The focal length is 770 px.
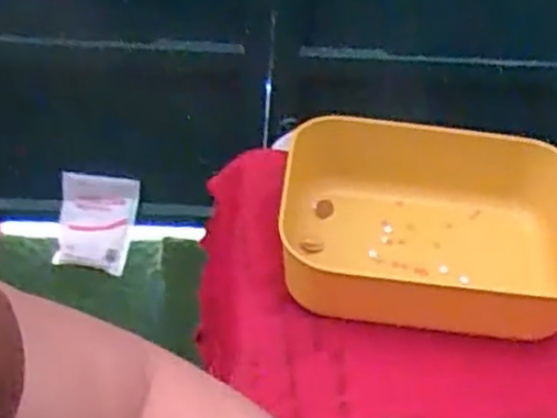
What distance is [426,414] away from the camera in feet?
1.413

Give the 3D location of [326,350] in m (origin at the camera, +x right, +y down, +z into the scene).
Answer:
(0.029, 0.085, 0.461)

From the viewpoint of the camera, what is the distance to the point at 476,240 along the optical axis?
0.527 meters

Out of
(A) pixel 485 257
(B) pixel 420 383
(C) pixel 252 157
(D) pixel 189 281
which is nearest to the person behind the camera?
(B) pixel 420 383

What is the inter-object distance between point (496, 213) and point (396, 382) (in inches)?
6.68

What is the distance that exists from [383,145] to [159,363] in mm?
238

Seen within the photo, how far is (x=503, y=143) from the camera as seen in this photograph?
52.2 centimetres

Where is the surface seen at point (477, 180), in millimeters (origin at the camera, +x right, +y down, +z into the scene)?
(140, -20, 540)

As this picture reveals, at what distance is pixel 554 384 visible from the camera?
453mm

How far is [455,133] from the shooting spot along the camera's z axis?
20.75 inches

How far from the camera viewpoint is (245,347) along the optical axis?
1.542 ft

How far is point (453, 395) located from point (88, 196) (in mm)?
1306

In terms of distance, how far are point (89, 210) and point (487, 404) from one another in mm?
1324

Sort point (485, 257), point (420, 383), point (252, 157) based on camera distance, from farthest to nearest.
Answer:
1. point (252, 157)
2. point (485, 257)
3. point (420, 383)

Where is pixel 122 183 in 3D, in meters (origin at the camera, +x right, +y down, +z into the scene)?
(-0.325, -0.054, 1.608)

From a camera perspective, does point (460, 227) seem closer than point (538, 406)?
No

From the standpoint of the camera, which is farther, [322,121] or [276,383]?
[322,121]

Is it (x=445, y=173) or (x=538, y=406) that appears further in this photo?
(x=445, y=173)

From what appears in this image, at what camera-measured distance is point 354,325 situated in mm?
472

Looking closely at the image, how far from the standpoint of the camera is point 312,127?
1.735 ft

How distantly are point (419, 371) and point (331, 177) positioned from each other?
0.541ft

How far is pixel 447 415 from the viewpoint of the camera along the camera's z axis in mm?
431

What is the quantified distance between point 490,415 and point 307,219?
18.1 cm
